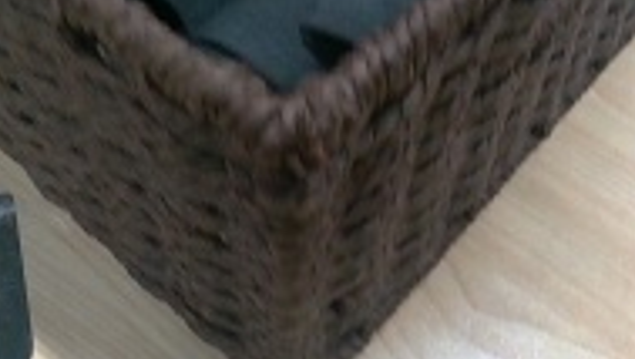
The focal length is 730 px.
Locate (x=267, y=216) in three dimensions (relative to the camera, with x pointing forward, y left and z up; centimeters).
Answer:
(12.7, 0.9, -0.6)

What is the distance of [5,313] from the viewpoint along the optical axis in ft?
0.265

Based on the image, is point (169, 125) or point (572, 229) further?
point (572, 229)

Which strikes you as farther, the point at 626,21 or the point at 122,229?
the point at 626,21

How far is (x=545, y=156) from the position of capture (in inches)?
10.27

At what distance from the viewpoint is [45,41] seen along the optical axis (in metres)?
0.151

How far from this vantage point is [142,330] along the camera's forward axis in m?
0.225

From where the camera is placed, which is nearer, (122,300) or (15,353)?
(15,353)

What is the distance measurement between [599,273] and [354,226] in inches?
4.54

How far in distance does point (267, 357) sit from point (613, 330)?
11.1 centimetres

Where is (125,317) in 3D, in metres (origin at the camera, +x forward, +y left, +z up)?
(0.227, 0.060, -0.043)

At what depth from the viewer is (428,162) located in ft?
0.564

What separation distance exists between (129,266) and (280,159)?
127 mm

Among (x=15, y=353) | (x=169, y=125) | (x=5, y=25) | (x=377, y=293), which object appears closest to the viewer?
(x=15, y=353)

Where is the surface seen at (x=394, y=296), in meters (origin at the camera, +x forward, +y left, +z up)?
(0.216, -0.023, -0.035)

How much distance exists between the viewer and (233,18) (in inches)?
9.15

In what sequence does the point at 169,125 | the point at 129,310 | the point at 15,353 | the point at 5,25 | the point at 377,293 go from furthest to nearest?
the point at 129,310, the point at 377,293, the point at 5,25, the point at 169,125, the point at 15,353

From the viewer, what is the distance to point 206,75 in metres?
0.114

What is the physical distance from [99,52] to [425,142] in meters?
0.070

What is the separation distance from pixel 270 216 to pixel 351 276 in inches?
2.05

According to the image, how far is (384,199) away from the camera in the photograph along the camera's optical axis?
6.26 inches

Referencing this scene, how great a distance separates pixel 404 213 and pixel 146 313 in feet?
0.313

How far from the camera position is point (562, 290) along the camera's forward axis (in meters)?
0.231
